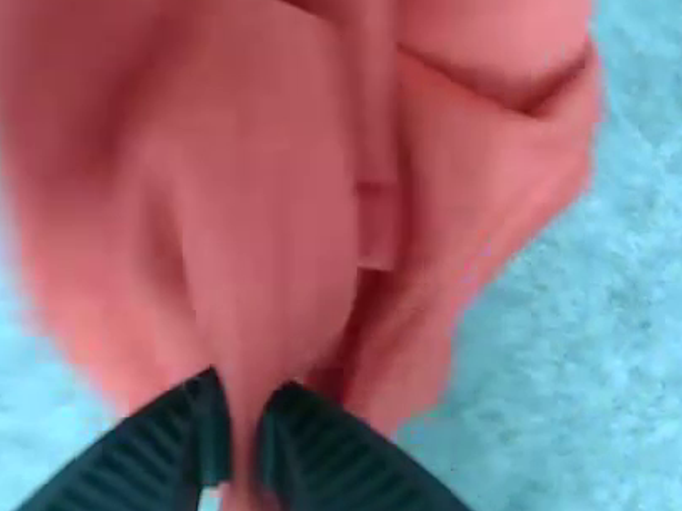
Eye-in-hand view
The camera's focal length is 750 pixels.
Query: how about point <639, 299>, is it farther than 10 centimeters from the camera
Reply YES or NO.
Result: YES
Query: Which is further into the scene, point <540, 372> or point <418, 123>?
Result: Point <540, 372>.
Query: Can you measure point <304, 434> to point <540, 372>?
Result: Estimated: 10.6 centimeters.
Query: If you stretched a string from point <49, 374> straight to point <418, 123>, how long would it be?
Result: My estimate is 12.1 centimeters.
